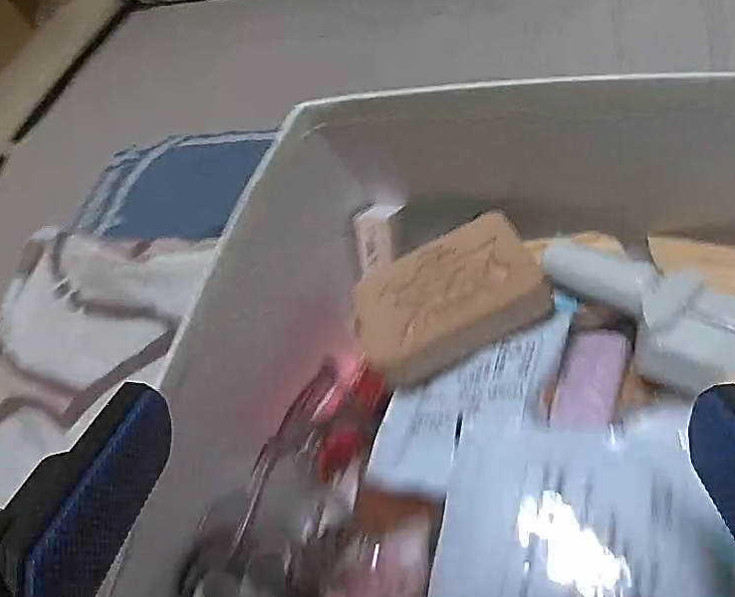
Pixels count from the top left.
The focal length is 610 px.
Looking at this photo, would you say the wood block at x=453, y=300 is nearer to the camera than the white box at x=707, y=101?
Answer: no
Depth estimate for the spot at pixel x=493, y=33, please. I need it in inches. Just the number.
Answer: 17.3
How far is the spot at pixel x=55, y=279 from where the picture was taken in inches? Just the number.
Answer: 16.3
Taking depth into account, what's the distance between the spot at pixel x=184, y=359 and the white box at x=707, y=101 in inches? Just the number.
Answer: 8.1
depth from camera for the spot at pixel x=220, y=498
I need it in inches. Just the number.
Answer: 9.1
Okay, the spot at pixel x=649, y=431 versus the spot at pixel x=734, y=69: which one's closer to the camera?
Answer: spot at pixel x=649, y=431
